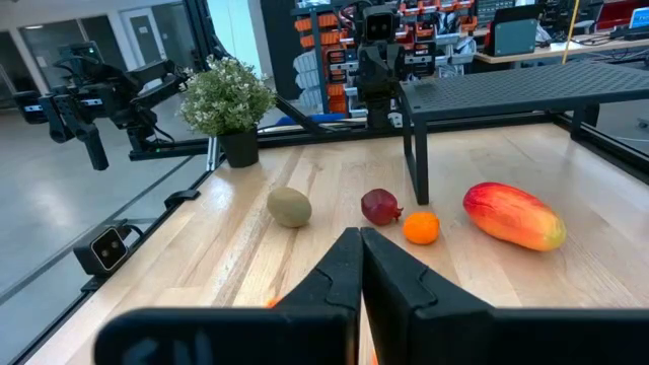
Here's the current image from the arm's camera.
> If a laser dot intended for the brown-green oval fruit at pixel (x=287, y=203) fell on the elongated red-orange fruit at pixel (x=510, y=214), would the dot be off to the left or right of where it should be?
Right
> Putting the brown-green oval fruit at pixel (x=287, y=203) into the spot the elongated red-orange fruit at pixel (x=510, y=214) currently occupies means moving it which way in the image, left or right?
Right
